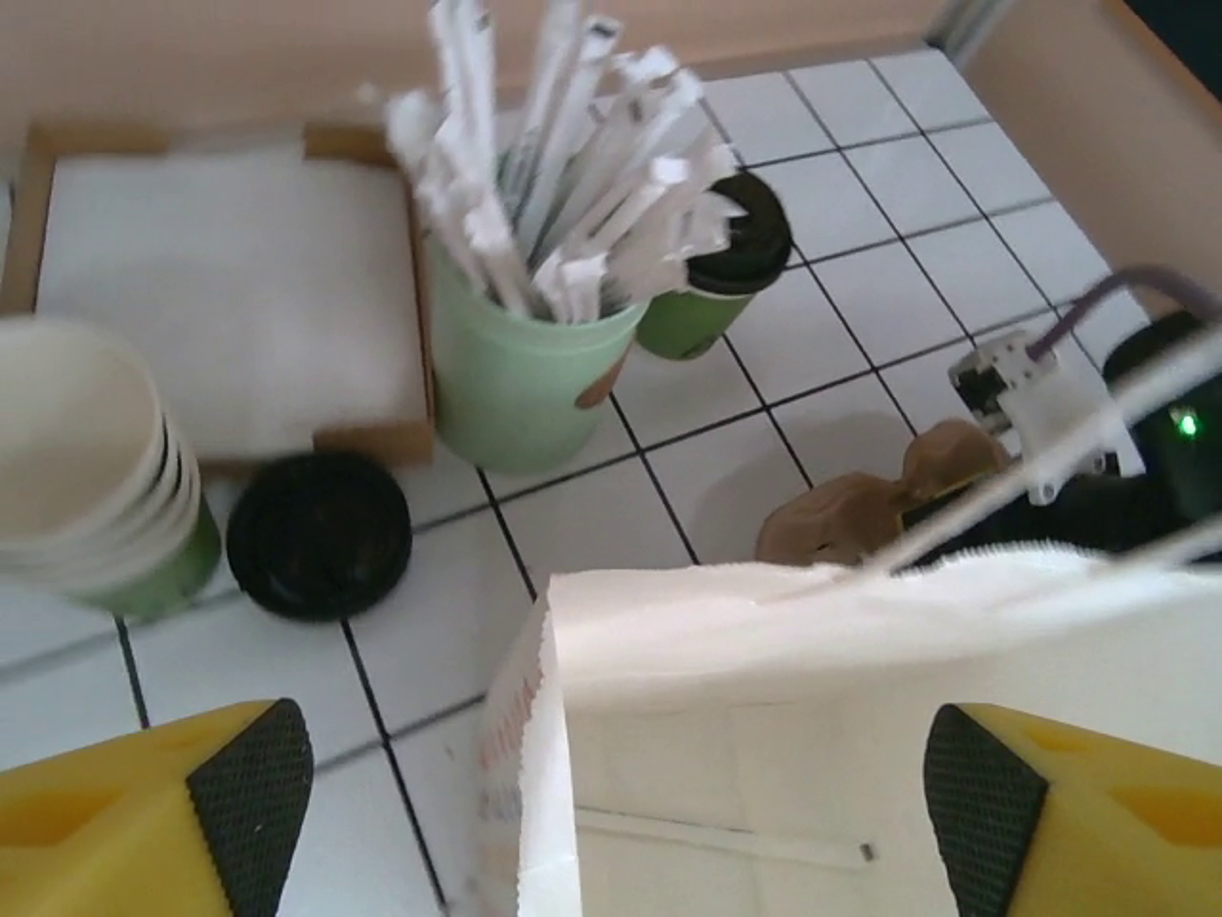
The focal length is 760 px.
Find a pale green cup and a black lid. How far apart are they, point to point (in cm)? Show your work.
Pale green cup: pixel (524, 383), depth ≈ 36.3 cm
Black lid: pixel (319, 526), depth ≈ 39.7 cm
Difference across the image ≈ 13.3 cm
Depth difference = 39.7 - 36.3 = 3.4 cm
Distance = √(difference across the image² + depth difference²) = √(13.3² + 3.4²) = 13.7 cm
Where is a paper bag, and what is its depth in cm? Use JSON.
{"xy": [722, 736], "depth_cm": 41.9}
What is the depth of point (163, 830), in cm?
6.7
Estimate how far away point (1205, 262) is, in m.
0.65
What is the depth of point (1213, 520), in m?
0.27
